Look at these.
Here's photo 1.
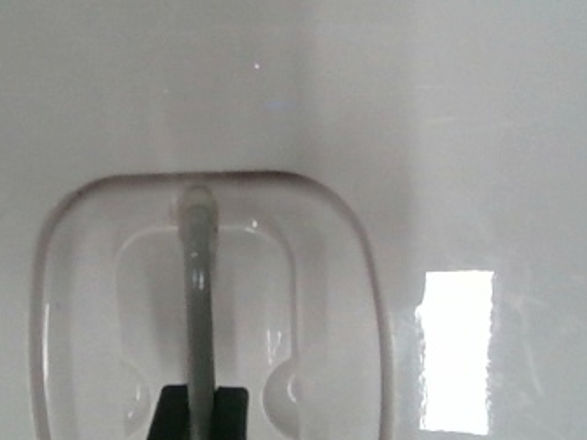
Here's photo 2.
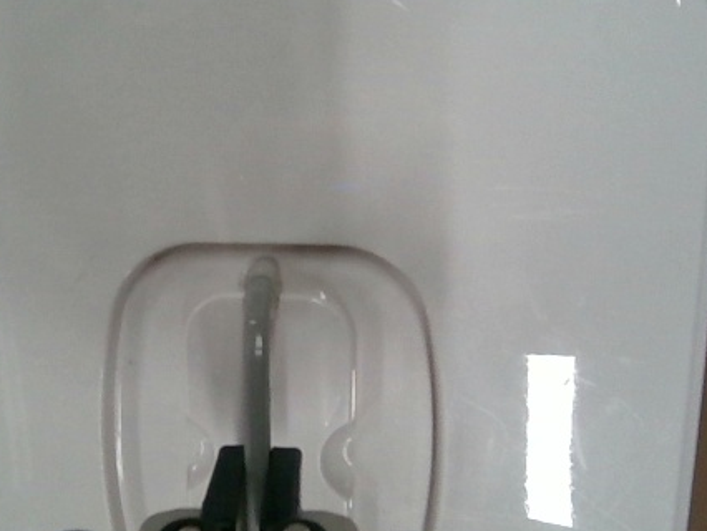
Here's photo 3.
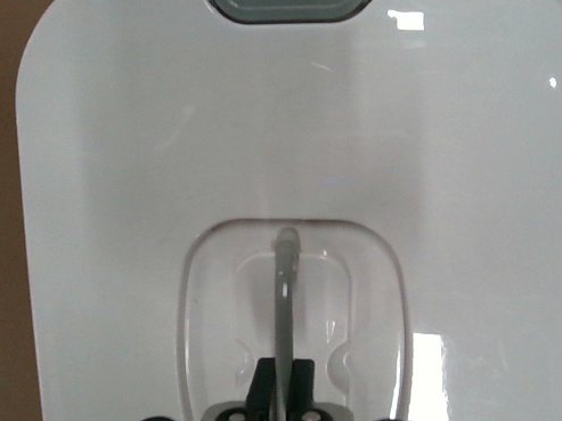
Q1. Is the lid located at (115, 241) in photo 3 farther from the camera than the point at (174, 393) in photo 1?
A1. yes

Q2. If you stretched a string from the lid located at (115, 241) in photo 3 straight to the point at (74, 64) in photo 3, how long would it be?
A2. about 7.0 cm

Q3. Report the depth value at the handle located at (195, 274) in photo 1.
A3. about 17.3 cm

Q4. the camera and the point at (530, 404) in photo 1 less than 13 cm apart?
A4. no

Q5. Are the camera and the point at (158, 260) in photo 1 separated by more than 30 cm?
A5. no

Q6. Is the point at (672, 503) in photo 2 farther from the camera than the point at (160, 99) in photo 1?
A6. yes

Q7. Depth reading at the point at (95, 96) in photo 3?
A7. about 17.7 cm

